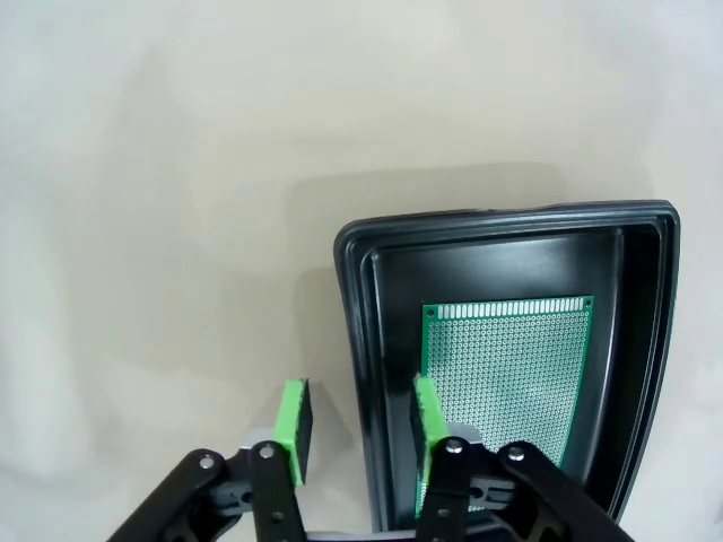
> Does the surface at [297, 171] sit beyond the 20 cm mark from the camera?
No
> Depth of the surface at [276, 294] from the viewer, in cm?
15.8 cm
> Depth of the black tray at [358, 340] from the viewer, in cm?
13.0 cm
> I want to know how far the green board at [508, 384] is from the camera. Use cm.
17.2 cm
